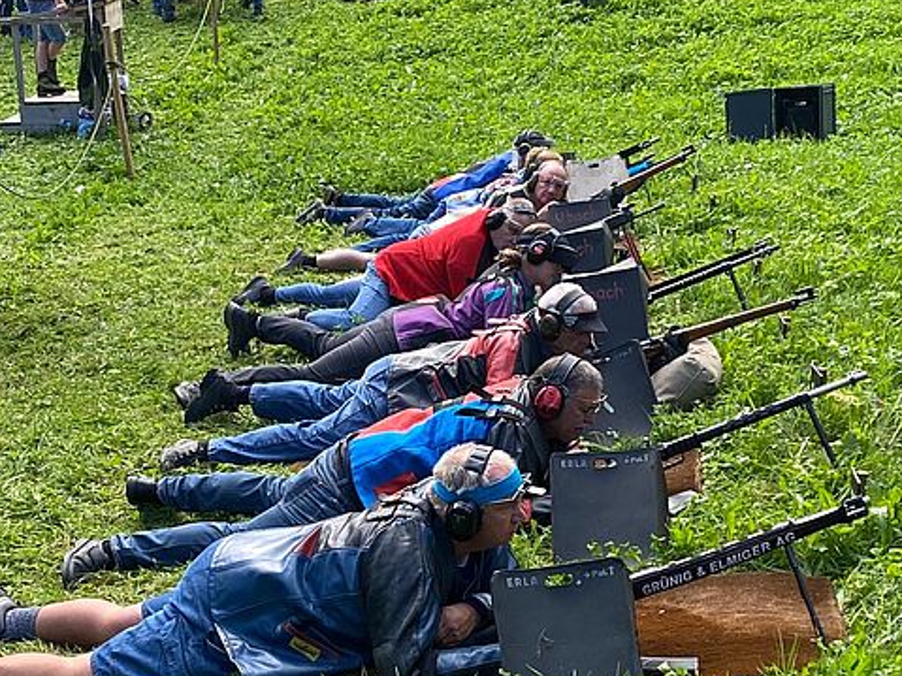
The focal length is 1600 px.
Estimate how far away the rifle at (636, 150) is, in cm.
1310.2
